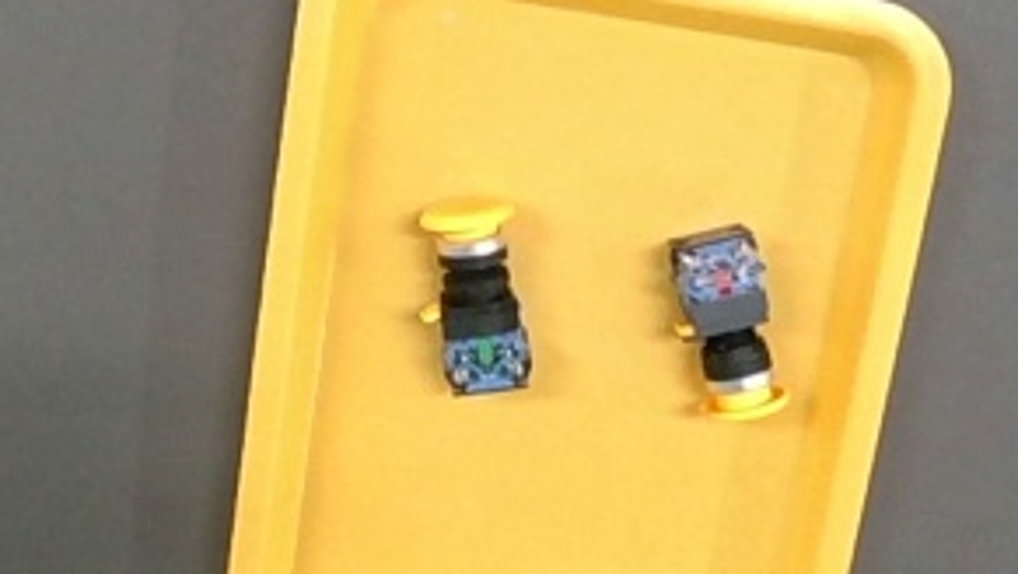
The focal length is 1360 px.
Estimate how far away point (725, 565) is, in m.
0.613
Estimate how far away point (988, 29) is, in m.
0.570
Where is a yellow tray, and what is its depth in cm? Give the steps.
Location: (571, 554)
Endpoints: (265, 298), (885, 387)
Apparent size = sqrt((885 - 265)**2 + (387 - 298)**2) = 626 px
Physical size ~ 26.3 cm
Depth = focal length * physical size / apparent size = 1360 * 26.3 / 626 = 57.1 cm
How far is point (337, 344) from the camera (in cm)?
58.8
